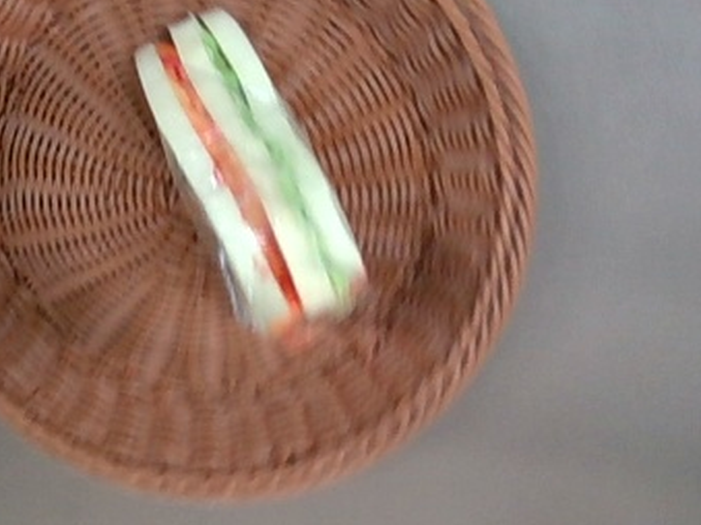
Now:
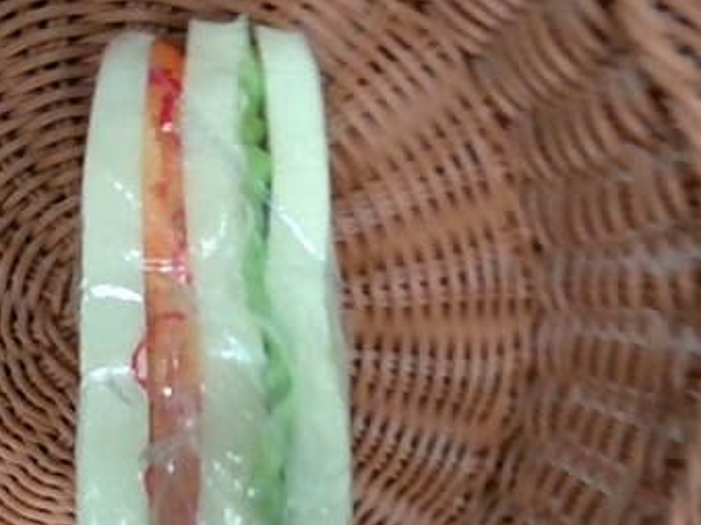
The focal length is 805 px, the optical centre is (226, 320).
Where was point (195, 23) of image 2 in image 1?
[170, 27]
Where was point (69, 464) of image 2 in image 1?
[205, 293]
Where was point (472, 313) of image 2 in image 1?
[376, 109]
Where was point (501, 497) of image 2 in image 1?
[440, 201]
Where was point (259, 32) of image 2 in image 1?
[201, 16]
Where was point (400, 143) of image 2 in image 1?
[297, 39]
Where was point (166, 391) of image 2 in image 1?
[227, 185]
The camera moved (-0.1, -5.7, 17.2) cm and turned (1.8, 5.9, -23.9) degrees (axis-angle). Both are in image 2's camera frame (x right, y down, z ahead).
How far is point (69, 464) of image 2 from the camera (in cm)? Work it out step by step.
Match in image 1: (205, 293)
Lens distortion: small
Without the rotation = (205, 293) rotated by (-1.8, -5.9, 23.9) degrees = (132, 294)
Shift in y = 294 - 464 = -170 px
Pixels from centre = 294 - 320 = -26 px
Depth = (focal length * move down - pixels from centre * move ahead) / shift = (805 * (-5.7) - (-26) * 17.2) / (-170) = (-4588.5 - (-447.2)) / (-170) = -4141.3 / (-170) = 24.4 cm
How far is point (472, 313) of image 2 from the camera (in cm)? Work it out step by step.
Match in image 1: (376, 109)
Lens distortion: small
Without the rotation = (376, 109) rotated by (-1.8, -5.9, 23.9) degrees = (358, 199)
Shift in x = 358 - 472 = -114 px
Pixels from centre = 358 - 226 = 132 px
Depth = (focal length * move right - pixels from centre * move ahead) / shift = (805 * (-0.1) - 132 * 17.2) / (-114) = (-80.5 - 2270.4) / (-114) = -2350.9 / (-114) = 20.6 cm
